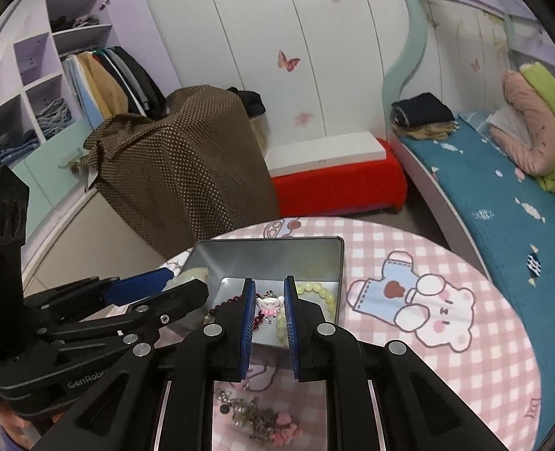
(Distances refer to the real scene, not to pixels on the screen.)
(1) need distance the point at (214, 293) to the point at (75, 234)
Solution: About 71.2 centimeters apart.
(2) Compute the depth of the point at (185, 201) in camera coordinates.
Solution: Roughly 67.6 centimeters from the viewpoint.
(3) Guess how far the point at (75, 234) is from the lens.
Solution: I'd say 57.1 centimeters.
